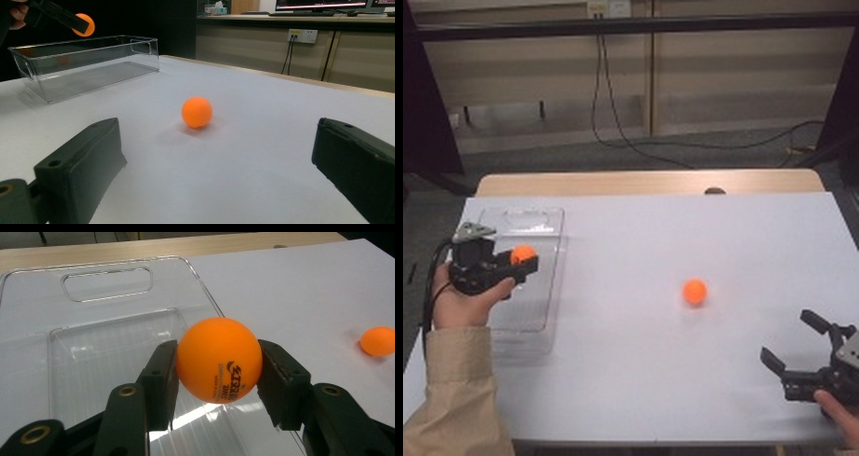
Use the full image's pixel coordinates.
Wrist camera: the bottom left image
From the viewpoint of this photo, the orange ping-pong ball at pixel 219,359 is 2.8 in away.
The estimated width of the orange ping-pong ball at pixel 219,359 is 1.4 in.
